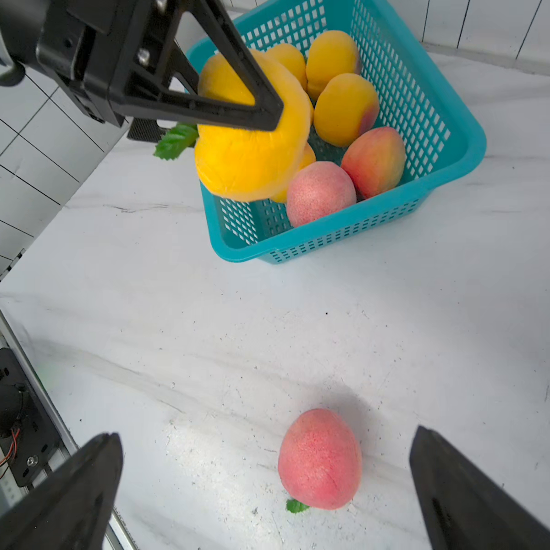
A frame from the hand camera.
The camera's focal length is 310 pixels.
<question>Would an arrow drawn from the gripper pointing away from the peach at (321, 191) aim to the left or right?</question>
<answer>left</answer>
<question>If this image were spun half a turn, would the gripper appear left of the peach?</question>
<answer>no</answer>
